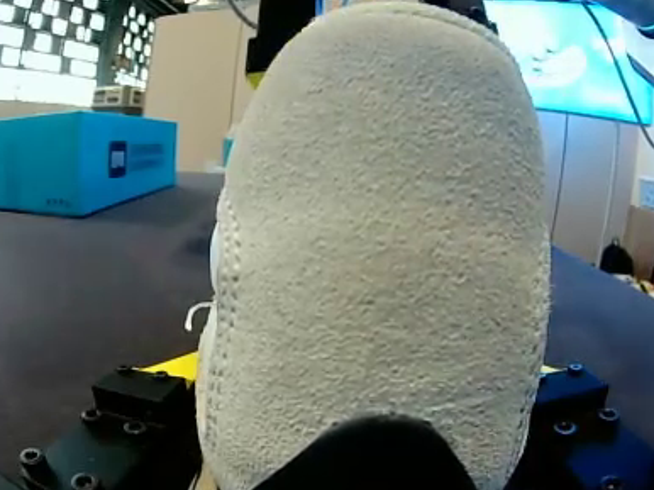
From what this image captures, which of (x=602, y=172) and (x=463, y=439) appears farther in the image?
(x=602, y=172)

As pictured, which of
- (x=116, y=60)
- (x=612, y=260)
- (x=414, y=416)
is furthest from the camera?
(x=116, y=60)

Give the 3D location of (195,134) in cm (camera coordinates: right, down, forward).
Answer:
(-97.4, -78.5, 241.7)

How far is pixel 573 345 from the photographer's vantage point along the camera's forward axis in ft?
0.602

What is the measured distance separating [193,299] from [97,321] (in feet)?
0.233

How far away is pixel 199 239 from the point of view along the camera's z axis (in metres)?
0.369

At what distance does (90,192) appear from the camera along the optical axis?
1.348 feet

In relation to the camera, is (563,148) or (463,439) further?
(563,148)

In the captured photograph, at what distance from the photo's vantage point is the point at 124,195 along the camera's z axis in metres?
0.514

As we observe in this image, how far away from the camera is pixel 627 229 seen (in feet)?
6.788

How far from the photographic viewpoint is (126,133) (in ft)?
1.612

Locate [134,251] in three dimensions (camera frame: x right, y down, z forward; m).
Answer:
(-0.184, 0.010, 0.308)

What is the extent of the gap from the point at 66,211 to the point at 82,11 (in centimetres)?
623.4

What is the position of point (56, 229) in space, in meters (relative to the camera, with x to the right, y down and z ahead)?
(-0.325, -0.010, 0.340)

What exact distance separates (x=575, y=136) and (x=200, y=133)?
269.8 cm

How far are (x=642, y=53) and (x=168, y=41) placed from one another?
310.4cm

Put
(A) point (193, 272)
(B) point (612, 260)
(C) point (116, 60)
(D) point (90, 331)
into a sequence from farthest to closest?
(C) point (116, 60) → (B) point (612, 260) → (A) point (193, 272) → (D) point (90, 331)

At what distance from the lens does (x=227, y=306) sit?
56mm

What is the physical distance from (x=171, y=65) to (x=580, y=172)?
3.127 m

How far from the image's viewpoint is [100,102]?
3.340m

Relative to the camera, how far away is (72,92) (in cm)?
419.9

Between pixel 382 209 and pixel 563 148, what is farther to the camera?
pixel 563 148

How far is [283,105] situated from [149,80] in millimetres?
2958
